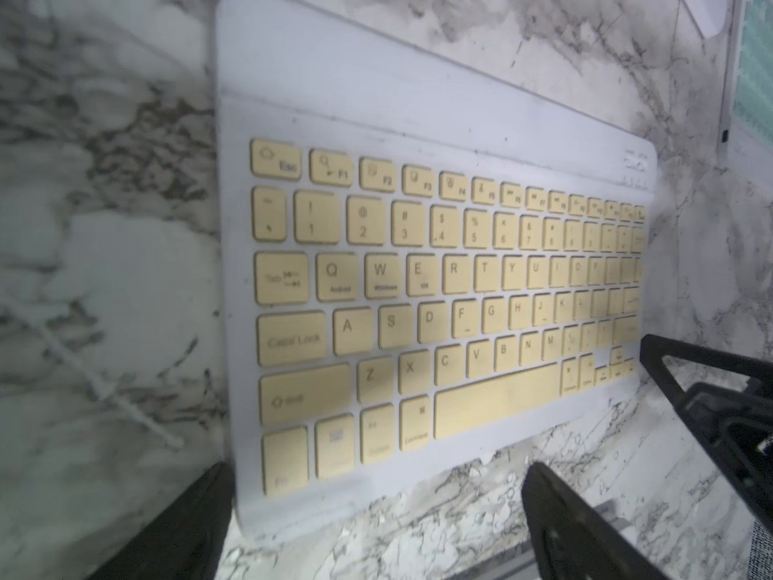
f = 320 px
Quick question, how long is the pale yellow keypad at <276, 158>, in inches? I'd guess 0.5 inches.
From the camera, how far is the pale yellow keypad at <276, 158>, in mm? Roughly 91 millimeters from the viewpoint.
